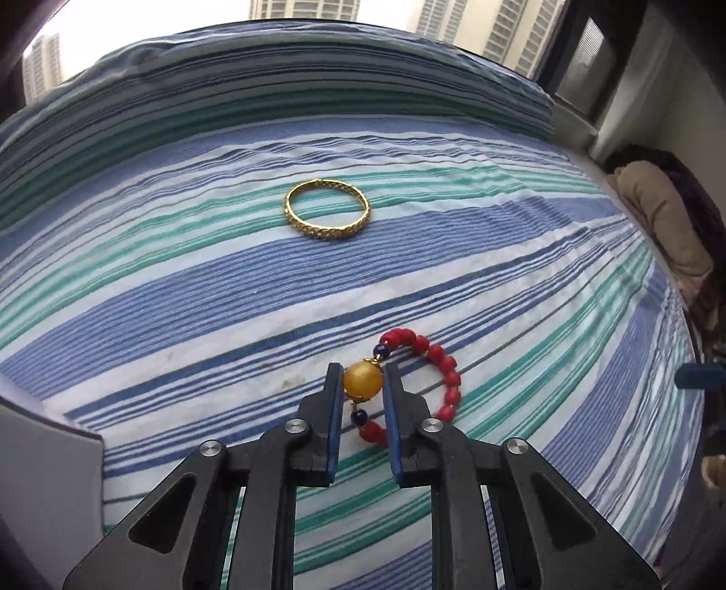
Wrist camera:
the point at (248, 120) vs the point at (442, 359), which is further away -> The point at (248, 120)
I'd like the distance from the camera to the point at (399, 340). -> 0.151 m
The point at (580, 414) vs the point at (364, 386), which is nearer the lens? -> The point at (364, 386)
What is the direct line distance between the point at (362, 365) and the point at (248, 120)? -> 0.327 m
For this image, determine the depth of the point at (386, 168). -> 0.257 m
